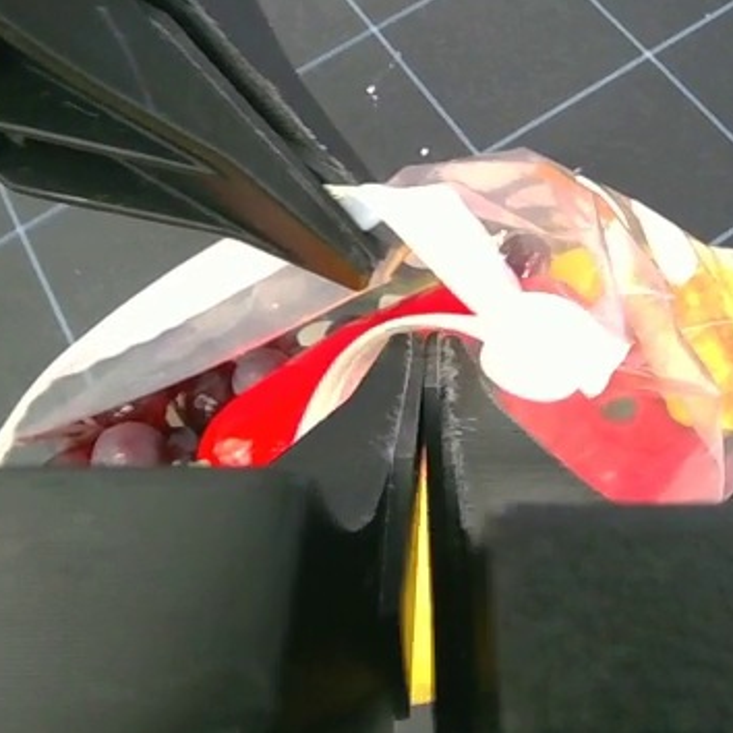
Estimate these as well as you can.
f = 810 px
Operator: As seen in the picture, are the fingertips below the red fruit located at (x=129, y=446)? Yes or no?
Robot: No.
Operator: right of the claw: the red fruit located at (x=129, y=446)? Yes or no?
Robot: no
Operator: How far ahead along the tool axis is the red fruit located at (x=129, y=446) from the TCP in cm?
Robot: Close to 2.1 centimeters.
